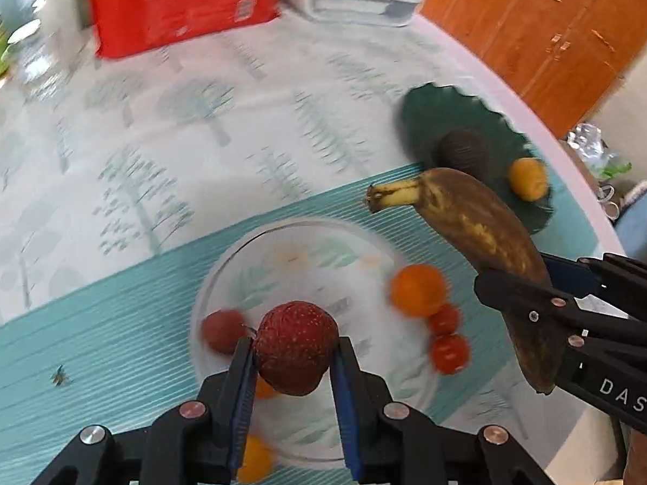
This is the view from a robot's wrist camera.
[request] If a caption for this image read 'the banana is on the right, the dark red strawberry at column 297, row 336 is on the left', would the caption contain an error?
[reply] no
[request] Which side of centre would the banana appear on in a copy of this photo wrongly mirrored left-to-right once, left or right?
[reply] left
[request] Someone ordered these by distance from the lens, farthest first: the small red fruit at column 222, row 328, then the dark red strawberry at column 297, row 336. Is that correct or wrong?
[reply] correct
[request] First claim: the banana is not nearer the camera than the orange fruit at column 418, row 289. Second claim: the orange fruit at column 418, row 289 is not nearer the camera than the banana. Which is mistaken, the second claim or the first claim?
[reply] the first claim
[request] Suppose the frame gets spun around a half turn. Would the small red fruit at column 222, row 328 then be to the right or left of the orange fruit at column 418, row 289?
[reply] right
